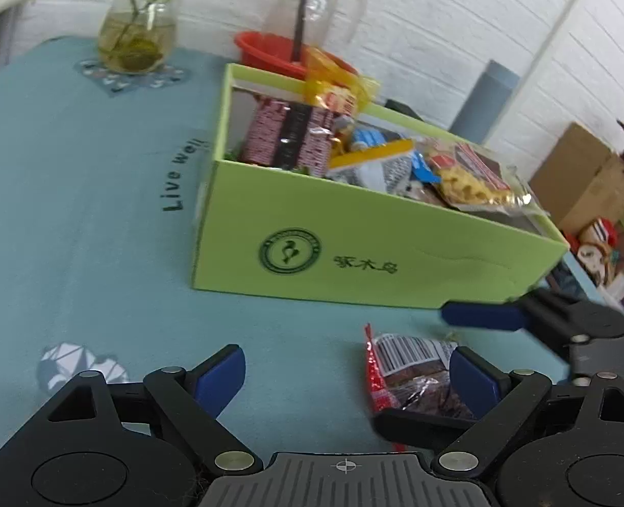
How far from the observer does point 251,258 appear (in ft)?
0.698

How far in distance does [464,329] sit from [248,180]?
21.1cm

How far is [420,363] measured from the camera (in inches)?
8.02

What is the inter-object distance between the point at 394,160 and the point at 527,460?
0.202 metres

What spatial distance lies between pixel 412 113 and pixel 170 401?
610 millimetres

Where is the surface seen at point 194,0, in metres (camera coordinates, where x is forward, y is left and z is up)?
(0.479, 0.195, 0.394)

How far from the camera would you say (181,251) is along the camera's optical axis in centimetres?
24.2

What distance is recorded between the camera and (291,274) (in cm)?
22.8

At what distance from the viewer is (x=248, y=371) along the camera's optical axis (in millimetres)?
198

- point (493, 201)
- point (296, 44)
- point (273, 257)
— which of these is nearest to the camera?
point (273, 257)

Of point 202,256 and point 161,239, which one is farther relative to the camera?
point 161,239

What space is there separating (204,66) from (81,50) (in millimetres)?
197

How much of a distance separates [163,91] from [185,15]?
0.677ft

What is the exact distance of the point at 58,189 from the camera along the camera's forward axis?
0.776ft

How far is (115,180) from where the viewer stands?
0.873ft

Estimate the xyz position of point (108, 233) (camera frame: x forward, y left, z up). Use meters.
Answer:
(0.228, 0.136, 0.014)

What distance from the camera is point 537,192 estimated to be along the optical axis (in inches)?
32.73

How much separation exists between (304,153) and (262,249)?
0.062 meters

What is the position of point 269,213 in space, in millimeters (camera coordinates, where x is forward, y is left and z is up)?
(193, 22, 20)

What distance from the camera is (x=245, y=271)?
21.9 centimetres

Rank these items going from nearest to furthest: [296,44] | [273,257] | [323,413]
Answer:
[323,413], [273,257], [296,44]

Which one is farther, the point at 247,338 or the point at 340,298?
the point at 340,298
